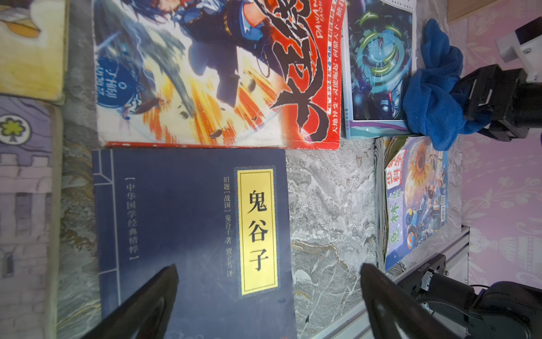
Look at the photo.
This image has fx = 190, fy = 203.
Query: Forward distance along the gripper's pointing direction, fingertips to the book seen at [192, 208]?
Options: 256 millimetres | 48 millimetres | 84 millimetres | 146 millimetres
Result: 48 millimetres
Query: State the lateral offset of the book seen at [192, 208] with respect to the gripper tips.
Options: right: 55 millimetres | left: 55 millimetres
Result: left: 55 millimetres
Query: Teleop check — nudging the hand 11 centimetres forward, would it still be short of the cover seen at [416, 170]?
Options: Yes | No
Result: Yes
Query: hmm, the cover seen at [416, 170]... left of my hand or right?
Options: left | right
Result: right
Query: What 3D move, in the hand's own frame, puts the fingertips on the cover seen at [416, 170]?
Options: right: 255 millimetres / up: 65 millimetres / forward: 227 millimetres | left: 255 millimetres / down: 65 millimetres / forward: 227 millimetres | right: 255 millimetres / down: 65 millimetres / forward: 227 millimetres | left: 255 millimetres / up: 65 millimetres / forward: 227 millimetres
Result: right: 255 millimetres / down: 65 millimetres / forward: 227 millimetres
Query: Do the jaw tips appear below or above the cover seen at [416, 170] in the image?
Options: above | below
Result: below
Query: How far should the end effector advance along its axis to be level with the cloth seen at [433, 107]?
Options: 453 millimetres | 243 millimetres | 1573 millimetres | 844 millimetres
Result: 243 millimetres
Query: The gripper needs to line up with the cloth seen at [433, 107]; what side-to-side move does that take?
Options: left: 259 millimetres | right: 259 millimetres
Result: right: 259 millimetres
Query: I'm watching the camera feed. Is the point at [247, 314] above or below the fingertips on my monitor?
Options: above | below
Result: below
